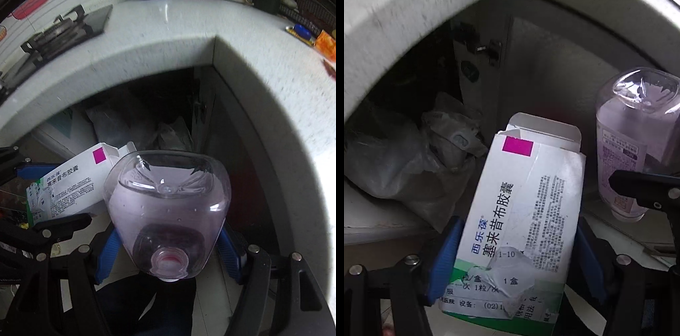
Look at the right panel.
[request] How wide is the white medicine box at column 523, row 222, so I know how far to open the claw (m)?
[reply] ~0.052 m
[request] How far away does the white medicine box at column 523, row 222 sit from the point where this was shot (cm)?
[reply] ~9.3 cm
